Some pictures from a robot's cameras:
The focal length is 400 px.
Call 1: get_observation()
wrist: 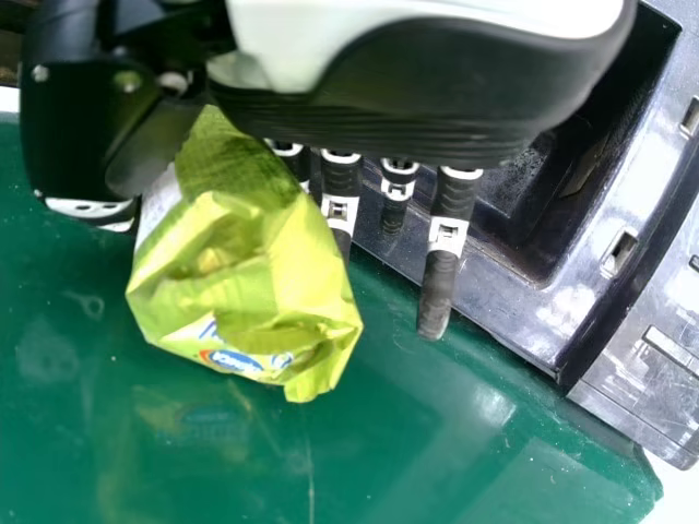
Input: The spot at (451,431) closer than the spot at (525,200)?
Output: yes
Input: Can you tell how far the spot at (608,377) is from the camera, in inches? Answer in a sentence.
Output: It's about 6.6 inches away.
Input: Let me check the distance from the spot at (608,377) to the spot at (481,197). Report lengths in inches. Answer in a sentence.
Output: I'd say 14.0 inches.
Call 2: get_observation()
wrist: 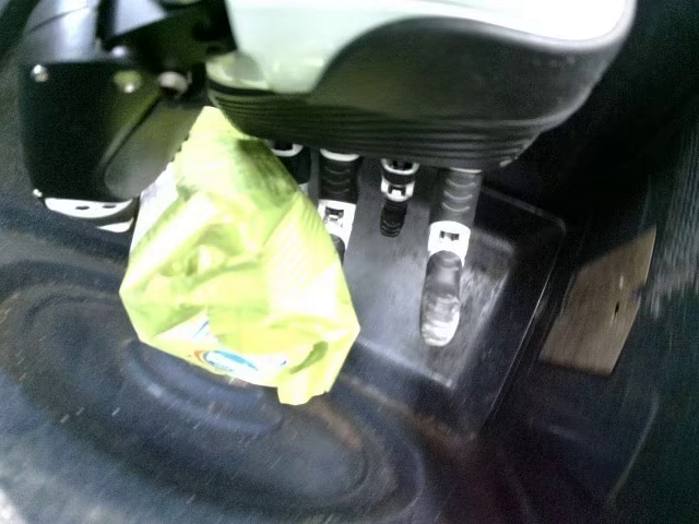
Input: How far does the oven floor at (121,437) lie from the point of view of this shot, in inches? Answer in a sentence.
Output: That's 3.5 inches.
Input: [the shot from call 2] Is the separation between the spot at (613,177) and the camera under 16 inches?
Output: yes
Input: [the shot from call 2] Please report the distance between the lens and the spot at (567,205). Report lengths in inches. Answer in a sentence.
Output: The depth is 10.2 inches.
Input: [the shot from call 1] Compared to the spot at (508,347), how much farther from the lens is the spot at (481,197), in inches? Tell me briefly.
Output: Around 11.0 inches, I think.
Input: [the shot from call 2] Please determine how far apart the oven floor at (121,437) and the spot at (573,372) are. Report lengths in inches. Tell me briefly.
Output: Just about 6.5 inches.
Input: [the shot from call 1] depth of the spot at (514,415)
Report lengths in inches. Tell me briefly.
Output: Looks like 6.3 inches.
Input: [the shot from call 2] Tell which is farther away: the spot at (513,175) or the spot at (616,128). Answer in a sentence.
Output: The more distant is the spot at (513,175).
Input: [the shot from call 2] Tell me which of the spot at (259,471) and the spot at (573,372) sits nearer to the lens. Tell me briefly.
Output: The spot at (259,471), it seems.
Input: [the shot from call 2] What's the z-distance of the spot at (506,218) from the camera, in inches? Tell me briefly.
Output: Roughly 12.1 inches from the viewpoint.
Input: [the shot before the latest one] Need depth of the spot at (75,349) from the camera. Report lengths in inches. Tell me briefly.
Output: 3.1 inches.
